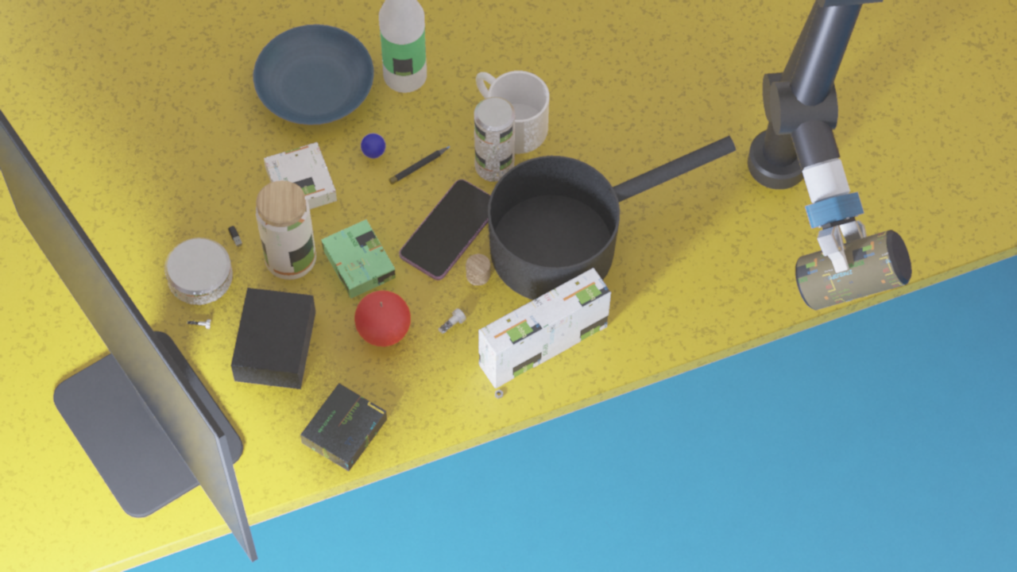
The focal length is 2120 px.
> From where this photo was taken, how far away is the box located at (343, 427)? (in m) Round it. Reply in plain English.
The box located at (343, 427) lies at roughly 2.6 m from the camera.
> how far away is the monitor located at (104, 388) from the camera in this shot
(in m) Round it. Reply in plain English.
Measured from the camera, the monitor located at (104, 388) is 2.7 m away.
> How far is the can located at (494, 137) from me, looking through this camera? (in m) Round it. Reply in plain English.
The distance from the camera to the can located at (494, 137) comes out to 2.7 m.
